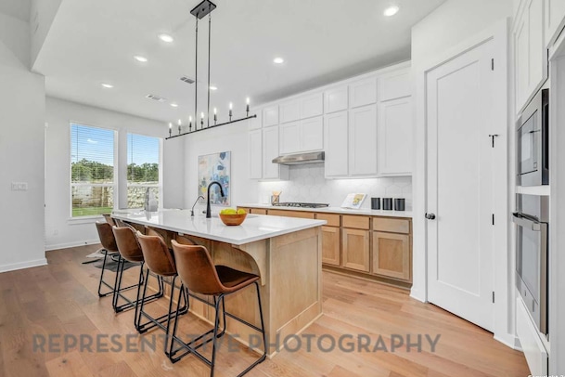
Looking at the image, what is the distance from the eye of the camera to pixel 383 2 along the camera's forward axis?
2.51 metres

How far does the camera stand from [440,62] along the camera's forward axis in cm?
252

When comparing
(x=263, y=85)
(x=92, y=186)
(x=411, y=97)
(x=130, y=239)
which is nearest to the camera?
(x=130, y=239)

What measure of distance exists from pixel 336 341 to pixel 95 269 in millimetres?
3592

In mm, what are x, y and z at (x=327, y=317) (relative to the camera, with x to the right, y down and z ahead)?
(411, 1165, 2394)

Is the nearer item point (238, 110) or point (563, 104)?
point (563, 104)

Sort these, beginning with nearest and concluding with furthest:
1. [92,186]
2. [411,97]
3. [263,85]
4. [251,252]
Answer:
[251,252] < [411,97] < [263,85] < [92,186]

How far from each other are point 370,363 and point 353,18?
3061 mm

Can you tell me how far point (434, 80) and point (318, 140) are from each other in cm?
180

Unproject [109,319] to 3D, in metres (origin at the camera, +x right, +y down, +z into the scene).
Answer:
(-1.54, 1.16, 2.33)

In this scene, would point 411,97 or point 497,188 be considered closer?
point 497,188

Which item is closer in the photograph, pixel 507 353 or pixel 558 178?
pixel 558 178

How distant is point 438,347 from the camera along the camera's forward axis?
1934 mm

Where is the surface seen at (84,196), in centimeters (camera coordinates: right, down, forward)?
(-410, 16, 546)

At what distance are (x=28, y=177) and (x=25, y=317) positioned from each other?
2.53 m

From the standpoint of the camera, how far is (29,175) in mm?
3938

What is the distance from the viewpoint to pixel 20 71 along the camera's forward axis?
382 cm

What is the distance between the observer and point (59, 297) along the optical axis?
2.79 metres

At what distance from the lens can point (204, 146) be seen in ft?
21.9

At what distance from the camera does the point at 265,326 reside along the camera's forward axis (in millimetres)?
1888

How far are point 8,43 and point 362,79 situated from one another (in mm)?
5001

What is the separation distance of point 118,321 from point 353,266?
2627mm

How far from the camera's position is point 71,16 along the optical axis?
266cm
